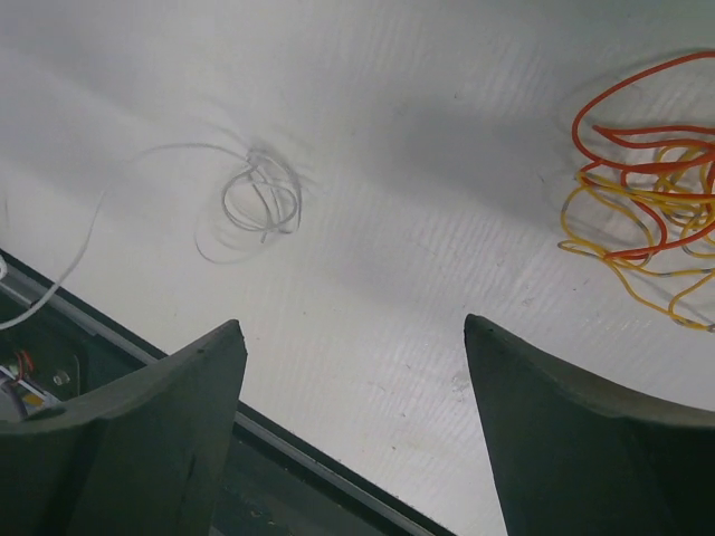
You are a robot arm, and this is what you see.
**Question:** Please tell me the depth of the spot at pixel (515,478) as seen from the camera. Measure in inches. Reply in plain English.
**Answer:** Roughly 4.1 inches.

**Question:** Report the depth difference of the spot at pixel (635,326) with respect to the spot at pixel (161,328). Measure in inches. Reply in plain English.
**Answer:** Estimated -5.1 inches.

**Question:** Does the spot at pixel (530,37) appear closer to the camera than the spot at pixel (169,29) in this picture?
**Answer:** yep

